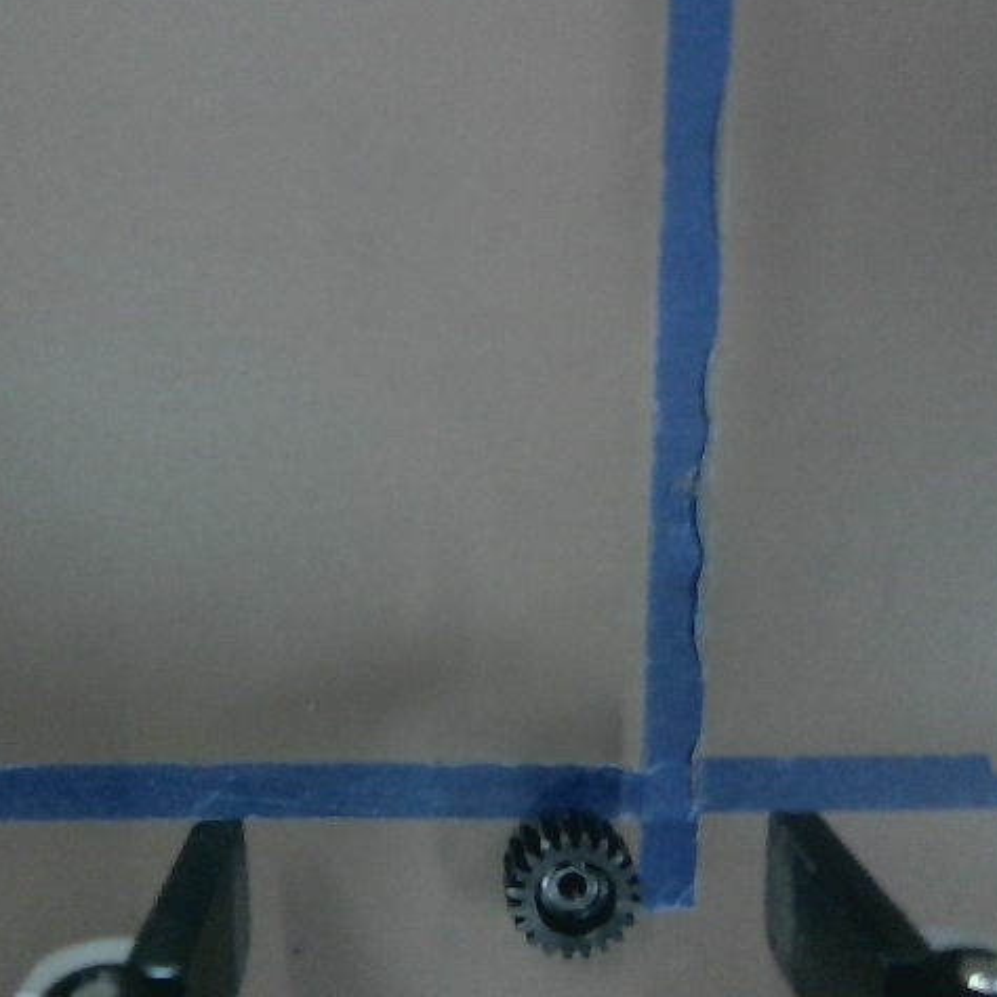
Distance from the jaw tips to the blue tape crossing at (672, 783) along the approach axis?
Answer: 0.7 centimeters
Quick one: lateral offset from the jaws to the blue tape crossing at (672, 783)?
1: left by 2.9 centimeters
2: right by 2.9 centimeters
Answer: 2
